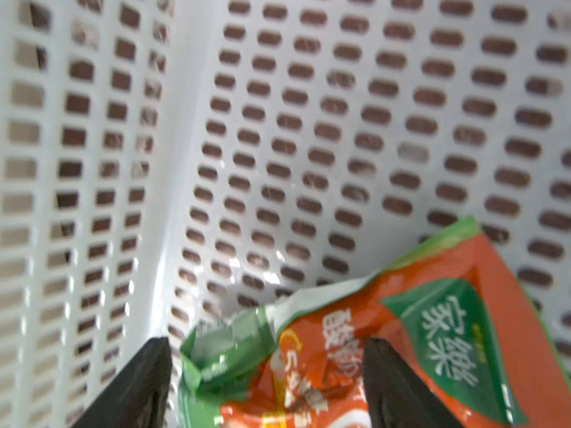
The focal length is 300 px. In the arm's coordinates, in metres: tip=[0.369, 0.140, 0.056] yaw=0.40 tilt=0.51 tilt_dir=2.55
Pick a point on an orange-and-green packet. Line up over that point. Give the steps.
Orange-and-green packet: at (273, 387)
Where the gripper would land: (282, 322)
Offset right in the image ≈ -0.001 m
Offset up in the image ≈ -0.020 m
Image right, in the arm's axes = (cos(yaw), sin(yaw)) = (cos(0.40), sin(0.40)) = (0.921, 0.389)
Image up, in the arm's axes = (-sin(yaw), cos(yaw)) = (-0.389, 0.921)
Move = offset right * image right + offset up * image up = -0.001 * (0.921, 0.389) + (-0.020) * (-0.389, 0.921) = (0.007, -0.019) m
Goal = tip + move = (0.369, 0.140) + (0.007, -0.019) = (0.376, 0.121) m
Length of the move = sqrt(0.007^2 + (-0.019)^2) = 0.02025 m
Lined up before moving (within 0.02 m)? 0.02025 >= 0.02, so no
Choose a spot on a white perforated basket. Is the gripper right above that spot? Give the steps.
White perforated basket: at (165, 119)
Where the gripper would land: (282, 322)
Offset right in the image ≈ -0.050 m
Offset up in the image ≈ 0.073 m
Image right, in the arm's axes = (cos(yaw), sin(yaw)) = (cos(0.40), sin(0.40)) = (0.921, 0.389)
Image up, in the arm's axes = (-sin(yaw), cos(yaw)) = (-0.389, 0.921)
Move = offset right * image right + offset up * image up = -0.050 * (0.921, 0.389) + 0.073 * (-0.389, 0.921) = (-0.074, 0.048) m
Goal = tip + move = (0.369, 0.140) + (-0.074, 0.048) = (0.295, 0.188) m
Length of the move = sqrt((-0.074)^2 + 0.048^2) = 0.088 m
Lined up (within 0.02 m)? 0.088 >= 0.02, so no
